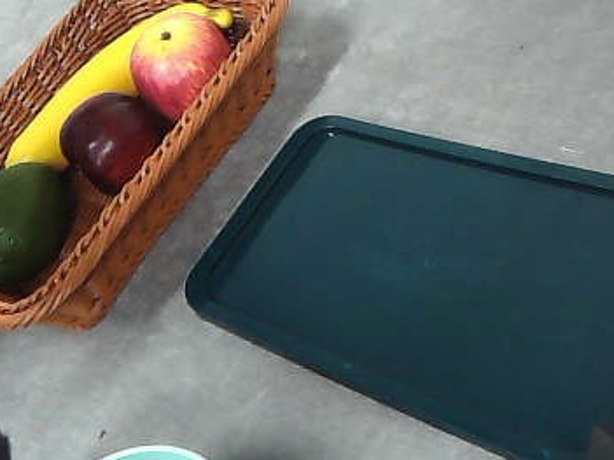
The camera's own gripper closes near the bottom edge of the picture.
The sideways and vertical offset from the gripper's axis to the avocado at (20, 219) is 17.9cm left and 8.5cm down.
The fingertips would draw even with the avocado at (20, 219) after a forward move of 37.9cm.
